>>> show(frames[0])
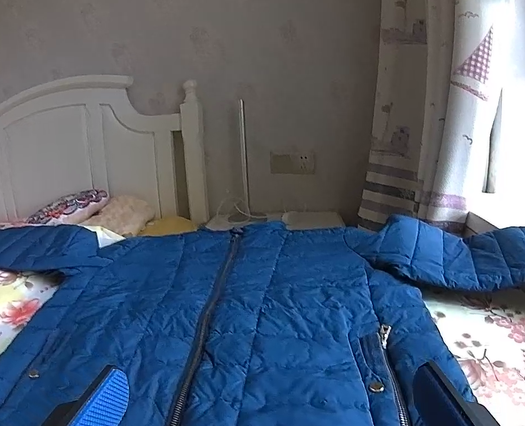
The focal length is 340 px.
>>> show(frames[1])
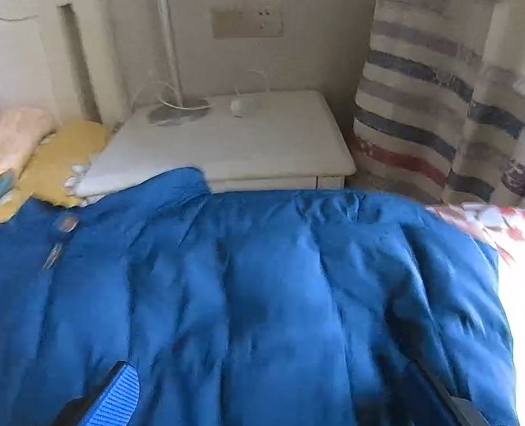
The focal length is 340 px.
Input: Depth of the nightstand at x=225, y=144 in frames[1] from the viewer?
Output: 0.661 m.
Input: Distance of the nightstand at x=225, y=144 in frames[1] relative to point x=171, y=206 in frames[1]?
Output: 0.462 m.
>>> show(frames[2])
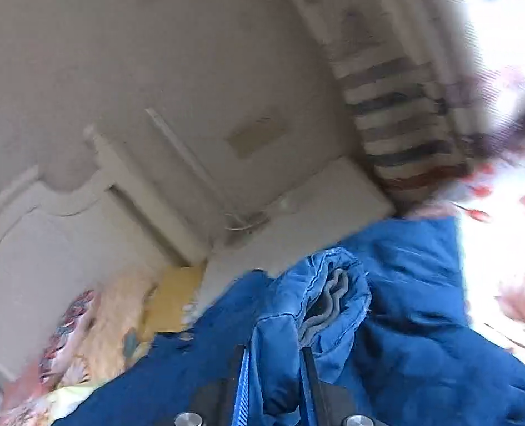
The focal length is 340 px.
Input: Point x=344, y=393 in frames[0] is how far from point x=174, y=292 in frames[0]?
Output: 0.270 m.
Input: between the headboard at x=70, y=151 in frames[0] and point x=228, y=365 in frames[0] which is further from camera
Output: The headboard at x=70, y=151 in frames[0].
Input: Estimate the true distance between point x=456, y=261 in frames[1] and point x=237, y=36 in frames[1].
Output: 0.834 m.
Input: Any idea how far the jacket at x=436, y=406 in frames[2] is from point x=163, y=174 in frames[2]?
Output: 1.013 m.
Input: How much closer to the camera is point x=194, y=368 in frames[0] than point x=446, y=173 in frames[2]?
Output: 0.332 m.
